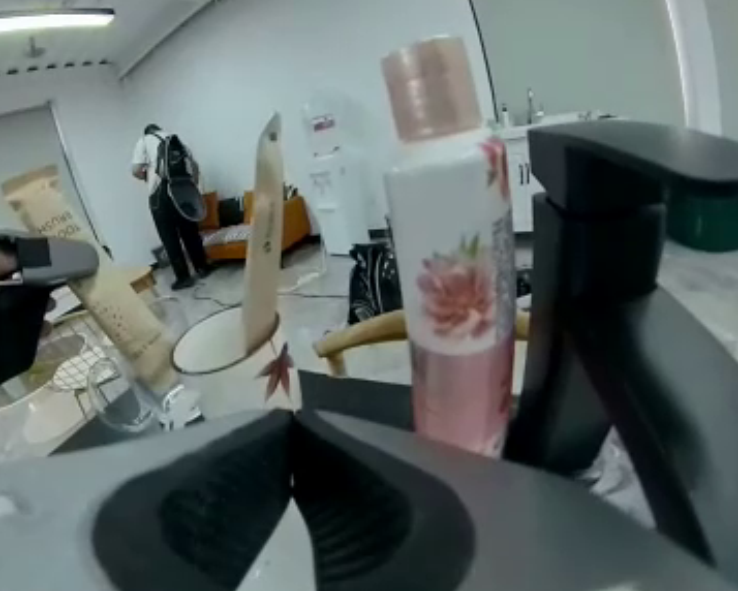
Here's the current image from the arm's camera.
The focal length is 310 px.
How far off is the pink-capped floral bottle at column 462, row 267 from whoever took this picture? Roughly is fine.
0.1 m
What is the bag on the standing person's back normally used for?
It is normally used for carrying belongings.
Could you work out the distance between the pink-capped floral bottle at column 462, row 267 and the surface at column 81, row 52? Roughly is fine.
4.6 m
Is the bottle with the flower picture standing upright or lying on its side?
It is standing upright.
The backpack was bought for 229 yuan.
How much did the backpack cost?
229 yuan
Say the depth of the surface at column 81, row 52. Roughly is fine.
2.0 m
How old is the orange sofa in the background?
The photo can't tell how old the sofa is.
